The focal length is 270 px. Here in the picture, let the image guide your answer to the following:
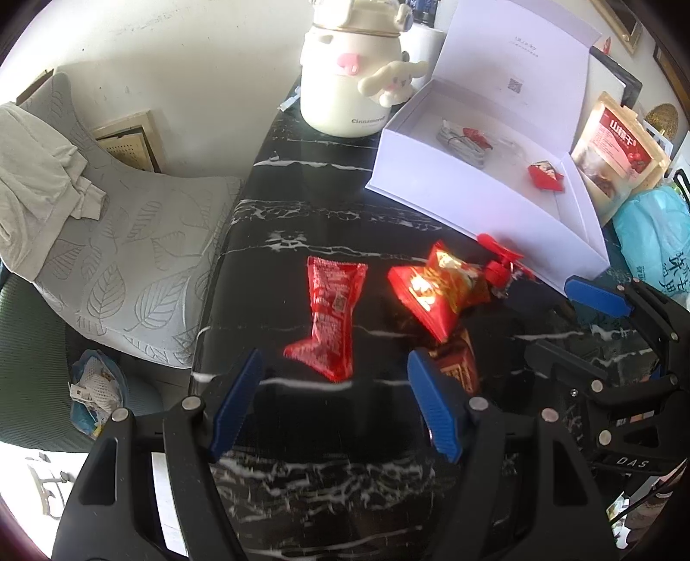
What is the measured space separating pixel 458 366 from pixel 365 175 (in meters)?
0.17

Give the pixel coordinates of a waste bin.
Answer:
(97, 393)

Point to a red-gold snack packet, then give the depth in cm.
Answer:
(436, 285), 13.0 cm

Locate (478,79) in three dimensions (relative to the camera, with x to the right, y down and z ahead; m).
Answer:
(0.191, -0.266, 0.243)

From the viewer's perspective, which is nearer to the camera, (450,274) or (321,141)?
(450,274)

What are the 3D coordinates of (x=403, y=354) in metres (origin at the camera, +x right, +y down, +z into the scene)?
(0.039, 0.045, 0.148)

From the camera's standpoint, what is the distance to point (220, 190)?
0.58m

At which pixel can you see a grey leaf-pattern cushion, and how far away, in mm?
[130, 242], 475 mm

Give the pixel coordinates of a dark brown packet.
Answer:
(459, 365)

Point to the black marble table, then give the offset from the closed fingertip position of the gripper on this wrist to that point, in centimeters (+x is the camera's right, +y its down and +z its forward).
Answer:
(328,479), offset (-0.4, 7.1, -2.1)

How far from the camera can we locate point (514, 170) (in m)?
0.26

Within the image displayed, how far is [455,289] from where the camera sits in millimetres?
130

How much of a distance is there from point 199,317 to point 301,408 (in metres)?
0.39

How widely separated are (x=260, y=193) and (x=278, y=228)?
4.1 cm

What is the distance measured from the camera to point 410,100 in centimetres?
20.4

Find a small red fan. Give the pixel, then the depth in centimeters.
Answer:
[504,257], 16.2 centimeters

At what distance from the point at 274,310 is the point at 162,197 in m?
0.62

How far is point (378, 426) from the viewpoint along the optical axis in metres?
0.13

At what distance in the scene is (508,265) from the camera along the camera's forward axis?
0.527 feet

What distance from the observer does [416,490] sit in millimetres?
107

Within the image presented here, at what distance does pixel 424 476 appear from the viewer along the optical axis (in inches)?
4.39

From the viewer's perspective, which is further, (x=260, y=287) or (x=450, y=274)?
(x=260, y=287)

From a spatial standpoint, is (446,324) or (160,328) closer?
(446,324)
